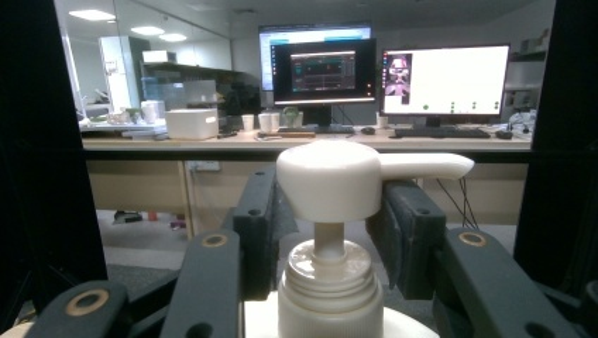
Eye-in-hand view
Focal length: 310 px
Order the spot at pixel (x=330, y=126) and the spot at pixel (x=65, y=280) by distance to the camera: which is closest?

The spot at pixel (x=65, y=280)

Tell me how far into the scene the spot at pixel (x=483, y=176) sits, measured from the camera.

1.39 m

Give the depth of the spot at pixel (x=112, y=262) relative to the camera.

1.84 m

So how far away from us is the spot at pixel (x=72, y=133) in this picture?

1.14 m

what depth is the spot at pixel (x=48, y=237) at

1.26 m

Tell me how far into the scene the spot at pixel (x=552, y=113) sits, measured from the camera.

0.95 m

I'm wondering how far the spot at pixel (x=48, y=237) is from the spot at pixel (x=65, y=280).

0.20 m

